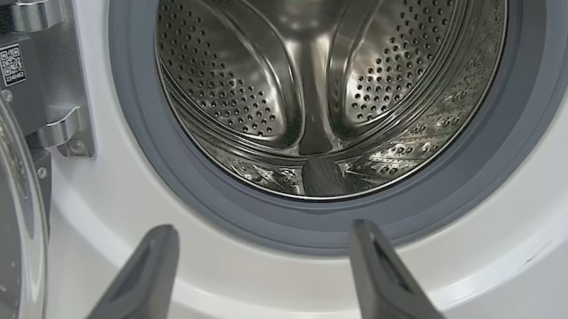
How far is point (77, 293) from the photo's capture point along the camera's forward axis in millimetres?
354

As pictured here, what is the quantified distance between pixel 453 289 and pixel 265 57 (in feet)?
1.267

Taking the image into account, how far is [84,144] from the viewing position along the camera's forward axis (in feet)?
1.000

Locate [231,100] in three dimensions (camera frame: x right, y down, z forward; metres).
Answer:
(-0.077, -0.085, 0.641)

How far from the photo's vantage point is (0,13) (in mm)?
220

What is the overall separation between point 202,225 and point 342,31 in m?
0.357

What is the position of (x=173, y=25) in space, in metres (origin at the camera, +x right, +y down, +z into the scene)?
(-0.142, -0.170, 0.560)

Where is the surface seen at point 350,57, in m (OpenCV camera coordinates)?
(0.089, -0.140, 0.611)

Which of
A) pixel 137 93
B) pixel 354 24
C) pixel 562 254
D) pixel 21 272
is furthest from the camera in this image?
pixel 354 24

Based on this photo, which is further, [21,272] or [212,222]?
[212,222]

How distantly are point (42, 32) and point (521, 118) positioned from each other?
33.0 centimetres

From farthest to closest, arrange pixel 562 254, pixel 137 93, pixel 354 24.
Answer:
pixel 354 24, pixel 562 254, pixel 137 93

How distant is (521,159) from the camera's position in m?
0.351

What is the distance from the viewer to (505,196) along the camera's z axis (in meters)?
0.369

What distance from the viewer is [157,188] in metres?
0.332

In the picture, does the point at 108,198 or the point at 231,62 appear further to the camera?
the point at 231,62

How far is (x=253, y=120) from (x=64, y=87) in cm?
40.1

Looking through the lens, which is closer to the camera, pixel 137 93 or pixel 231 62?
pixel 137 93

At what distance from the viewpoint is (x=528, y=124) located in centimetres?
33.6

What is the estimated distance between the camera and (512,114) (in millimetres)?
341

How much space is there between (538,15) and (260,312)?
1.054 ft

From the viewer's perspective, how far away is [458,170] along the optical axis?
0.371 m

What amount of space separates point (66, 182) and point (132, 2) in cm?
14.2
